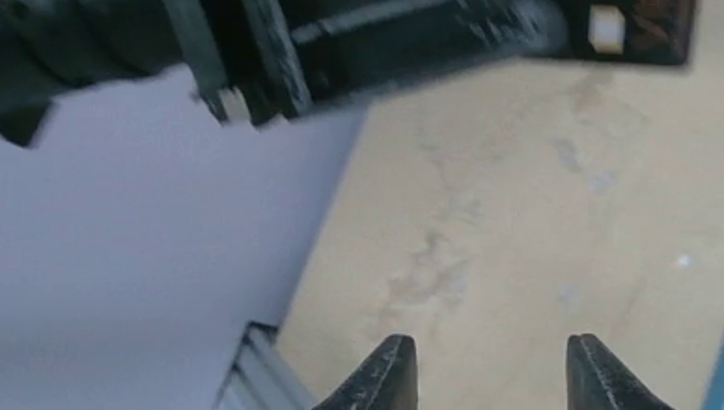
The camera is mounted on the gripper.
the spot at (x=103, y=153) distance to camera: 72.8 centimetres
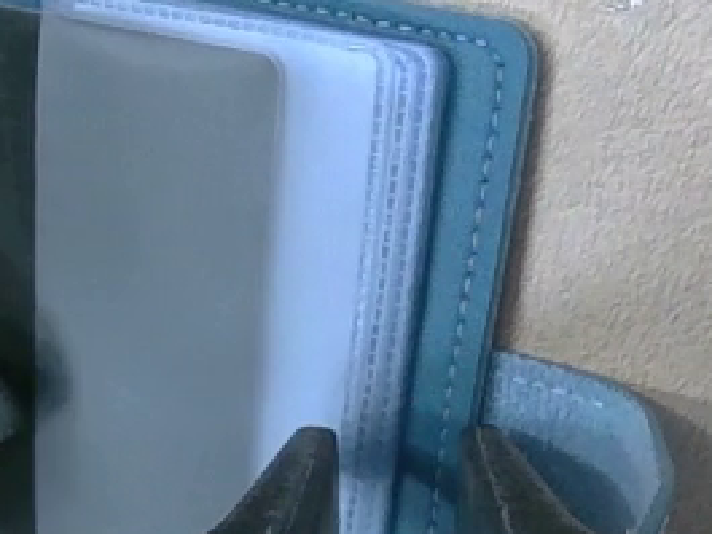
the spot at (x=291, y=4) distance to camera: 15.3 centimetres
